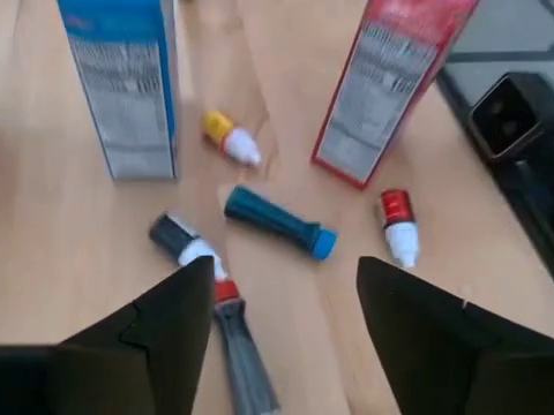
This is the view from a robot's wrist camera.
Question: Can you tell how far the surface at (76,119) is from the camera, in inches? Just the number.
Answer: 9.7

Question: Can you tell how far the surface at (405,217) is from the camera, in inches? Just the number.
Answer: 8.8

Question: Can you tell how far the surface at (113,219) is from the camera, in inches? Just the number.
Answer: 8.4

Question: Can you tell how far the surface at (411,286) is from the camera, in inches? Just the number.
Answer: 3.3

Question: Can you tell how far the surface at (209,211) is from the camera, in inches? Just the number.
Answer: 8.9

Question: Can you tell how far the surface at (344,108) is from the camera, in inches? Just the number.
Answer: 8.1

